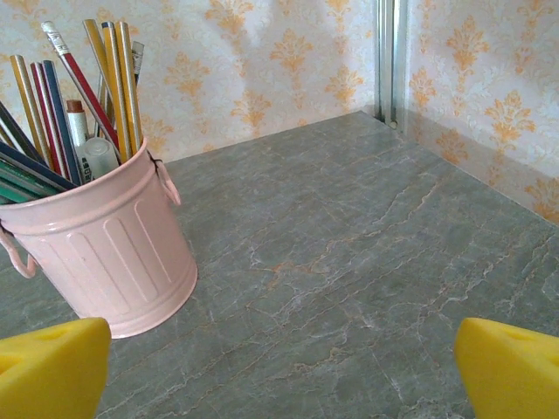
Range to the surface at column 431, row 394? No need to be exact. Spell it out.
Answer:
Eighteen centimetres
does the camera sit more than 30 centimetres from the surface at column 208, row 52
Answer:
Yes
So which is further, the surface at column 348, row 338 or the surface at column 506, row 184?
Answer:
The surface at column 506, row 184
